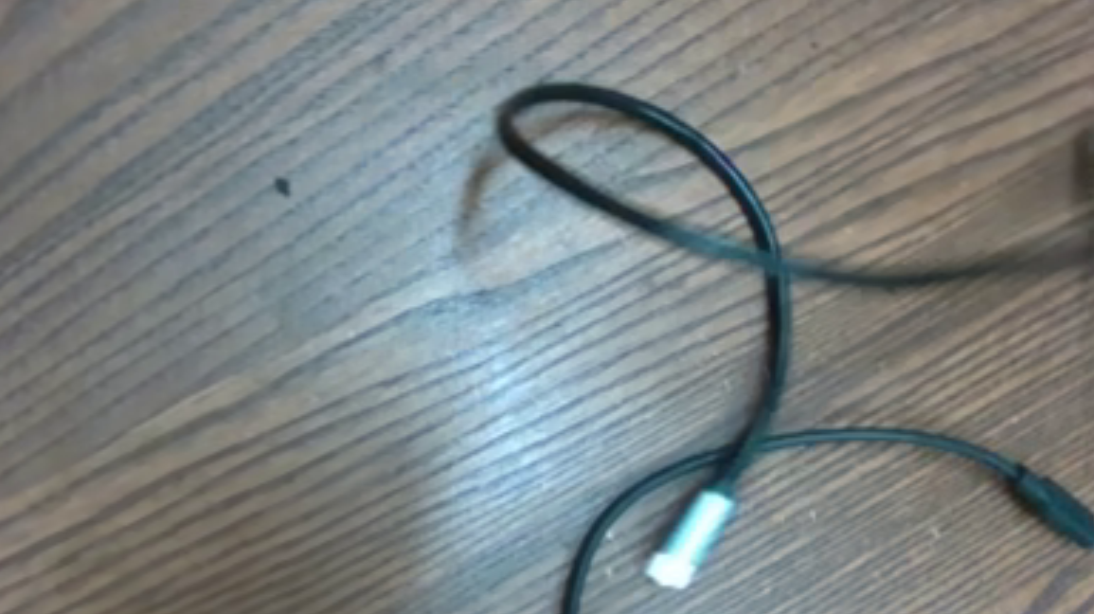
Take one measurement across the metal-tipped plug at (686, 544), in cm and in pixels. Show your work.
Physical size ≈ 3.0 cm
Endpoints: (661, 585), (718, 493)
Size in the image = sqrt((718 - 661)^2 + (585 - 493)^2) = 108 px
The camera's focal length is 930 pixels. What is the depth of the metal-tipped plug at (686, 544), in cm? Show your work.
Distance from the camera = focal length * physical size / size in the image = 930 * 3.0 / 108 = 25.8 cm
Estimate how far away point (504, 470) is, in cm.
25.1
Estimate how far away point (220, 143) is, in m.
0.24
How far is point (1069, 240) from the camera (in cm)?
28.1
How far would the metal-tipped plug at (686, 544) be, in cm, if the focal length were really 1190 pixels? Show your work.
Distance from the camera = focal length * physical size / size in the image = 1190 * 3.0 / 108 = 33.1 cm
